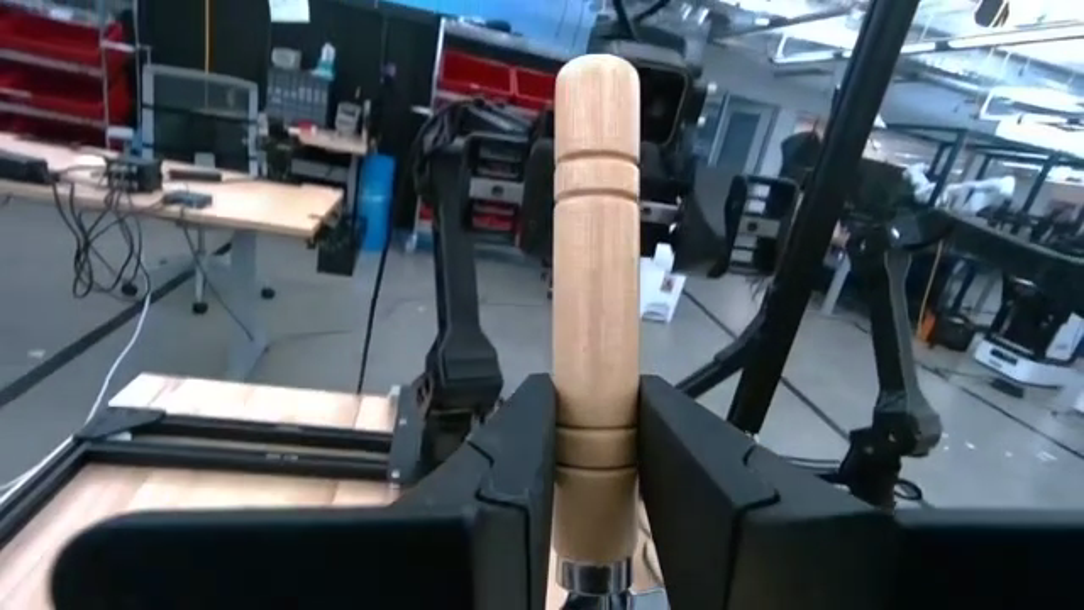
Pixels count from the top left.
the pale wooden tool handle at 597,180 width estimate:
0.6 in.
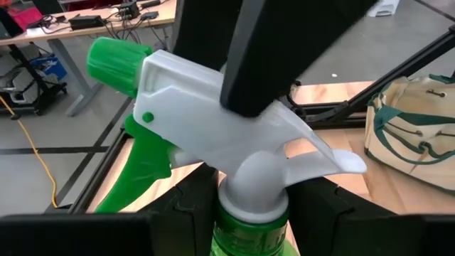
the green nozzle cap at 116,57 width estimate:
0.6 in.
